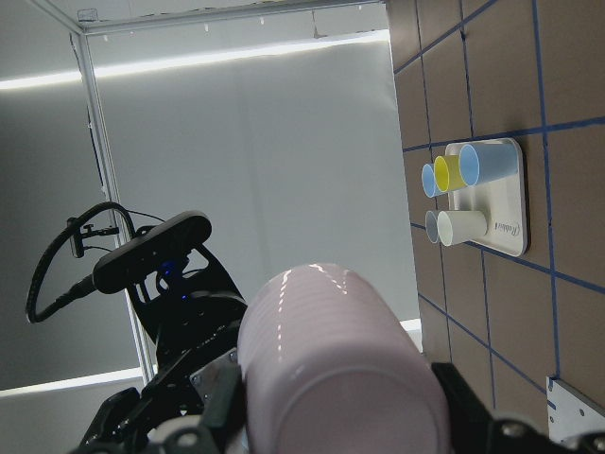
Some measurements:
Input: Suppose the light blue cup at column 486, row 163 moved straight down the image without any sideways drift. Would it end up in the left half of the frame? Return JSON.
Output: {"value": "no"}
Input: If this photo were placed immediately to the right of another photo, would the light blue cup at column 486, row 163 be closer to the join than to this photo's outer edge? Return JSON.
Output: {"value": "no"}
